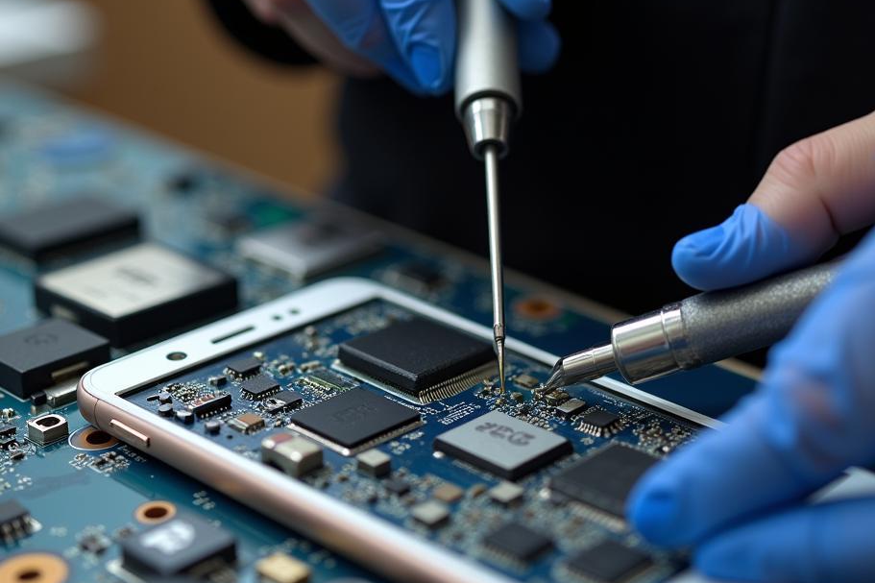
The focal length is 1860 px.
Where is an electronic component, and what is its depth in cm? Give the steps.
Pixel: (136, 293)
Opposite edges: (35, 295), (235, 291)
Size in the image = √((235 - 35)² + (295 - 291)²) = 200 px
Physical size ≈ 4.5 cm
Distance from the camera = focal length × physical size / size in the image = 1860 × 4.5 / 200 = 41.9 cm
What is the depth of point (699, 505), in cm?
30.8
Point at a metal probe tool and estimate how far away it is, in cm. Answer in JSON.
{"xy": [486, 94], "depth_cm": 40.5}
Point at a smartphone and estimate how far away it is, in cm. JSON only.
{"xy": [443, 475], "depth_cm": 33.8}
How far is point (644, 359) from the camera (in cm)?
35.4
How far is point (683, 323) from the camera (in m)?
0.35
